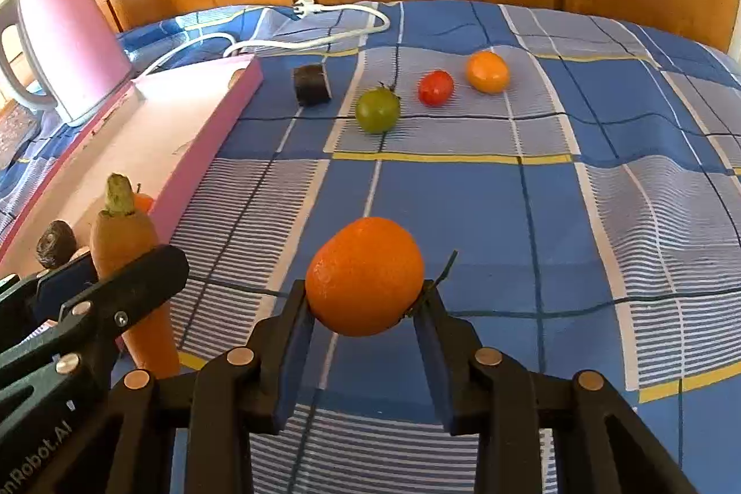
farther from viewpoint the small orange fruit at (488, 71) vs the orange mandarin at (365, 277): small orange fruit
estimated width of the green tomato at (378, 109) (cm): 3
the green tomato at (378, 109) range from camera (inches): 9
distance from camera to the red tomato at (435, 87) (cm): 25
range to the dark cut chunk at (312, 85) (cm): 27
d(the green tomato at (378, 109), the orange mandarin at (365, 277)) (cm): 16
